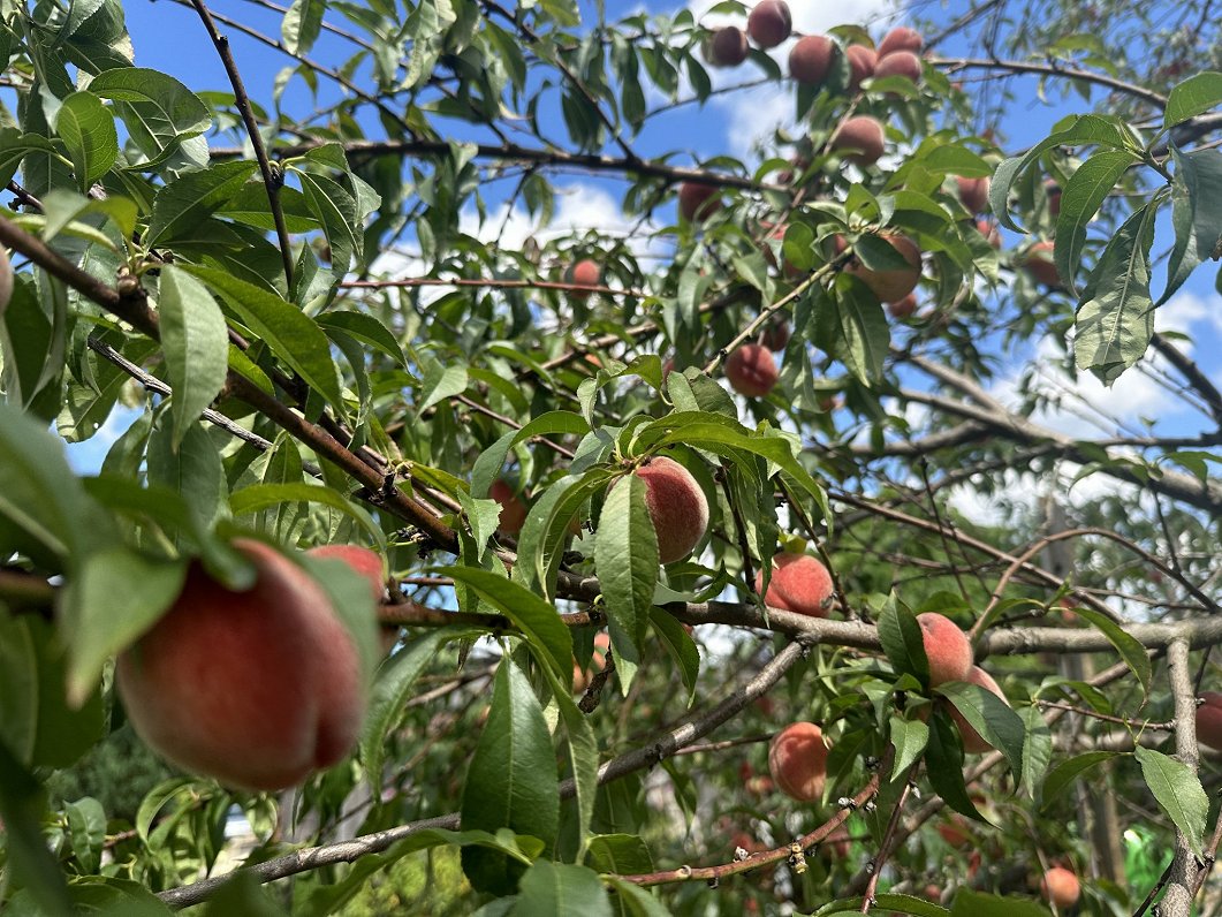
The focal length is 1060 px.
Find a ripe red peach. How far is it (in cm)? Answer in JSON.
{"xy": [247, 676], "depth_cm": 27.7}
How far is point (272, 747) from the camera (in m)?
0.287
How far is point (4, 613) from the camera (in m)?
0.265
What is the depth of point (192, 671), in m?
0.275
